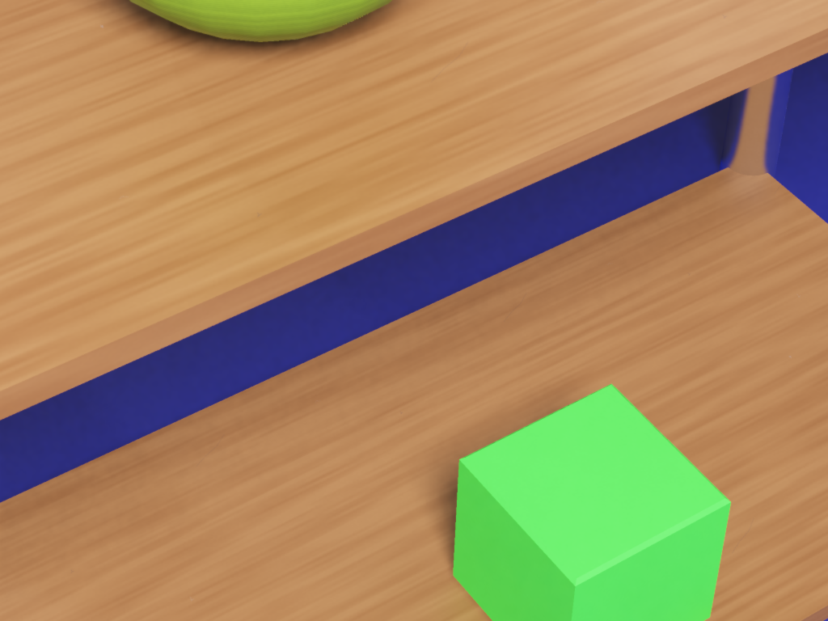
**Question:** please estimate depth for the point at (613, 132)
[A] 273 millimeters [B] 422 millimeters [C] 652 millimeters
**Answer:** B

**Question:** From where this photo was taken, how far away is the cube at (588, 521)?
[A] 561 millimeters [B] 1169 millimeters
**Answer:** A

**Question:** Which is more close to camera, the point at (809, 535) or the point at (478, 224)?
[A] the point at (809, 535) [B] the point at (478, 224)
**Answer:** A

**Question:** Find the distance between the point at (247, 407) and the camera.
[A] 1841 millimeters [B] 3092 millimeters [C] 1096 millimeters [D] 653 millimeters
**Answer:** D

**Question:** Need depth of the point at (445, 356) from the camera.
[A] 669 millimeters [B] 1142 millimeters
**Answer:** A

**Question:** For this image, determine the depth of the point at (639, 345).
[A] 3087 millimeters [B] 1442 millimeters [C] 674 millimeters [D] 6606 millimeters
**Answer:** C

